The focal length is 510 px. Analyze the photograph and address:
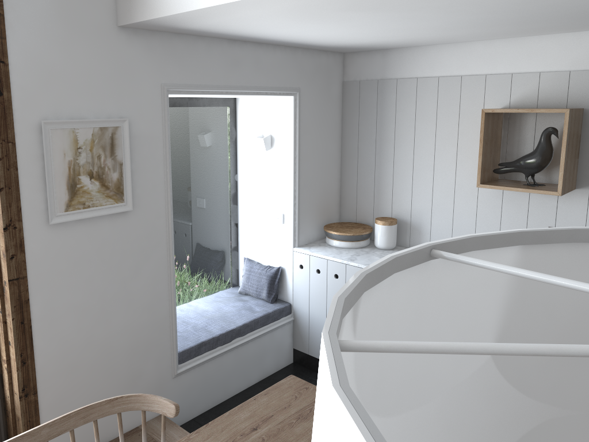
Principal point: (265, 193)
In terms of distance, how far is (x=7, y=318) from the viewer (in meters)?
2.31

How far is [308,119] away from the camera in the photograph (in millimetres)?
3622

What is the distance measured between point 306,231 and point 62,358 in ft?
6.22

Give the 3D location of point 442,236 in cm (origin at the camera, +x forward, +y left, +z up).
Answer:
(347, -121, -29)

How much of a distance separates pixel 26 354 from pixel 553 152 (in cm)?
290

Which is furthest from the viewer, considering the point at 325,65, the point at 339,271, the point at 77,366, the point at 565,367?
the point at 325,65

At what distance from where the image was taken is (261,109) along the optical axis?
3722mm

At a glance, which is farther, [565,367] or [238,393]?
[238,393]

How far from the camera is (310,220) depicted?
3.78m

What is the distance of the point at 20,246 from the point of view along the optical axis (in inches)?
89.0

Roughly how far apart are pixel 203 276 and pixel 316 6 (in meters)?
2.40

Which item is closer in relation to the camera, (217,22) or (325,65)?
(217,22)

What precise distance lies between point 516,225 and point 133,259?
7.52ft

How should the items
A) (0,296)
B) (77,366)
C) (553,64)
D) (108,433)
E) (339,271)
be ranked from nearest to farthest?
(0,296) < (77,366) < (108,433) < (553,64) < (339,271)

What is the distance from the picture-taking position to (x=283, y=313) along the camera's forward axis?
3.70m

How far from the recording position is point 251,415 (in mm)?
1690

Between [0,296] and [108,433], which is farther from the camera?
[108,433]

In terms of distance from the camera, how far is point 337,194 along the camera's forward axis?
13.1 ft

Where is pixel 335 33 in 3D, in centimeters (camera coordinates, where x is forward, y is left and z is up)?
(279, -38, 88)

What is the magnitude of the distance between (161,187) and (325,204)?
152 centimetres

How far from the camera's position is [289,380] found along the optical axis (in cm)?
190

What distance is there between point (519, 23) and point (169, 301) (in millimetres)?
2331

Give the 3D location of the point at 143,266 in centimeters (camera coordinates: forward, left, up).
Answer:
(275, 66, -40)
